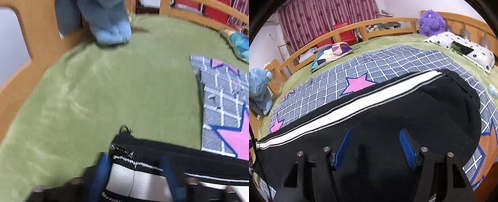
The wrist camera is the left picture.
- does the green bedcover near [93, 92] exceed 16 inches in distance from the camera
Return JSON.
- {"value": false}
- Which one is closer up, the spot at pixel [231, 91] or the spot at pixel [219, 157]? Return JSON.
- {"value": "spot at pixel [219, 157]"}
- depth from camera for the spot at pixel [137, 48]
(in inches) Return JSON.
- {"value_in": 15.1}
- From the camera's viewpoint, is the spot at pixel [43, 36] closer in than the spot at pixel [126, 16]? Return JSON.
- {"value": true}
- How far is the spot at pixel [168, 47] from me, looking through this camera? (in inches) Return JSON.
- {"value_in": 16.1}
